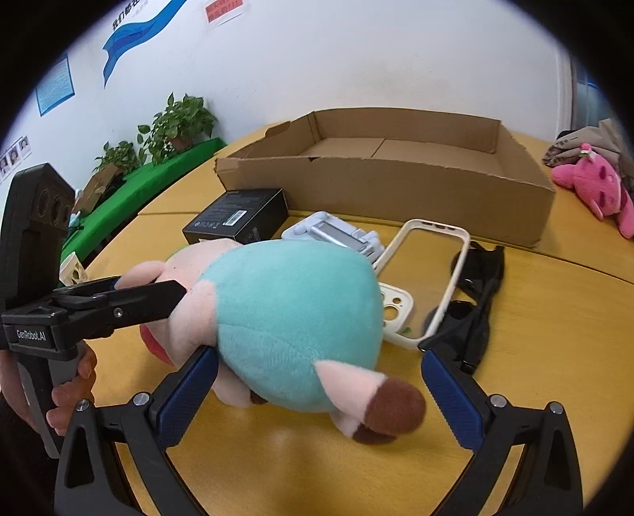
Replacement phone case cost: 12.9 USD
(1) From where this photo was taken, how far away is the spot at pixel (487,353)? Use centimeters. Digits only.
Solution: 14.4
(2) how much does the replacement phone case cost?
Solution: The replacement phone case costs 12.9 USD.
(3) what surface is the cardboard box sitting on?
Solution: a yellowish wooden table
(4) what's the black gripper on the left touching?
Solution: It's touching a plush toy with a pink head and a turquoise body.
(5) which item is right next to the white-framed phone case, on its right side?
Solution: A black item that looks like sunglasses or an eye mask is to the right of the phone case.
(6) i need the depth for the cream phone case at (431,270)
Use centimeters. Digits only.
Solution: 21.2
